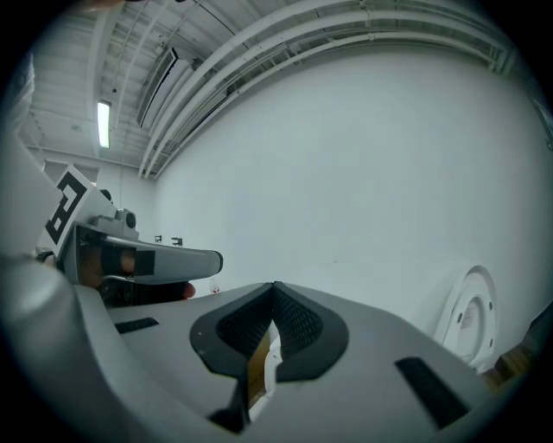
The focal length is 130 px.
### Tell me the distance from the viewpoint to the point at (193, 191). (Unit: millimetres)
The point at (193, 191) sits about 1294 millimetres away.

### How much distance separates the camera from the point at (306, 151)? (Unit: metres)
Somewhere near 0.666 metres.

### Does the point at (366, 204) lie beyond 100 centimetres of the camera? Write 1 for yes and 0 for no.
0

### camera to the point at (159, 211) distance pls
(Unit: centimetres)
Close to 215.9 centimetres.

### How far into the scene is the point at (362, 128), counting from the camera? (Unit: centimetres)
About 51.3 centimetres.

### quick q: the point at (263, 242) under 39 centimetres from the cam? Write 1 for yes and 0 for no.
0

